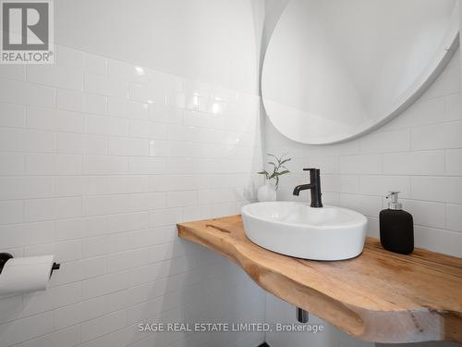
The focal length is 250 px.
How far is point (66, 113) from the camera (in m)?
0.89
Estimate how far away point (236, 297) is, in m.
1.31
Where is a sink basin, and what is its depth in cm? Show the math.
Location: (305, 229)
Edges: (242, 220), (365, 237)
Size in the image = √((365 − 242)² + (237 − 220)²) = 124 px
Actual size ≈ 35.9 cm
Depth = focal length × actual size / size in the image = 250 × 35.9 / 124 = 72.4 cm
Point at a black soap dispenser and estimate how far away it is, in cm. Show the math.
Location: (396, 227)
Edges: (390, 192), (402, 254)
Size in the image = √((402 − 390)² + (254 − 192)²) = 63 px
Actual size ≈ 18.8 cm
Depth = focal length × actual size / size in the image = 250 × 18.8 / 63 = 74.6 cm
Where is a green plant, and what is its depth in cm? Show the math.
Location: (276, 168)
Edges: (270, 179), (285, 154)
Size in the image = √((285 − 270)² + (179 − 154)²) = 29 px
Actual size ≈ 15.1 cm
Depth = focal length × actual size / size in the image = 250 × 15.1 / 29 = 130.2 cm
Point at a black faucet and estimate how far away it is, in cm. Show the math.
Location: (312, 187)
Edges: (310, 168), (313, 206)
Size in the image = √((313 − 310)² + (206 − 168)²) = 38 px
Actual size ≈ 14.4 cm
Depth = focal length × actual size / size in the image = 250 × 14.4 / 38 = 94.7 cm
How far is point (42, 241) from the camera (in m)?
0.85
